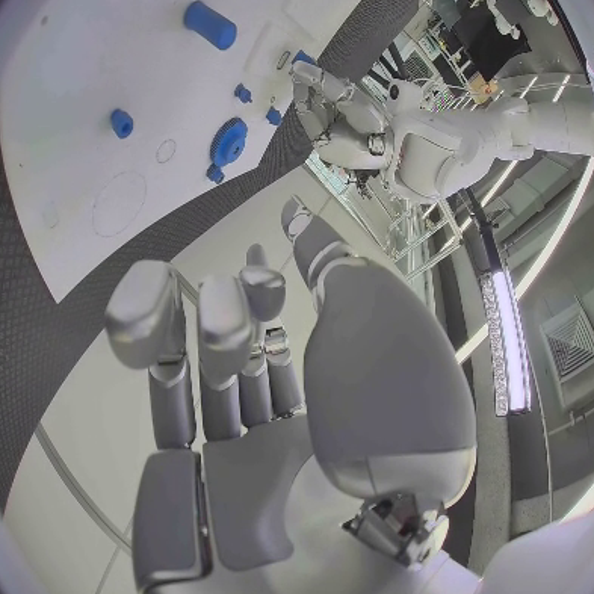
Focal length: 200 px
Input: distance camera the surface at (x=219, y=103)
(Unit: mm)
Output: 182 mm or so.
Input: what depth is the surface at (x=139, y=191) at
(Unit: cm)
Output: It's about 16.6 cm away.
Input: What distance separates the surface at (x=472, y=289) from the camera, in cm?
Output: Looks like 206.2 cm.
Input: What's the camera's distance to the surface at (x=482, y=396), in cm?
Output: Roughly 154.2 cm from the viewpoint.
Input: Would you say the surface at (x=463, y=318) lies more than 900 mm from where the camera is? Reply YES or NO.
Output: YES
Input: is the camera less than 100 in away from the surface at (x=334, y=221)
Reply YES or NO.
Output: YES
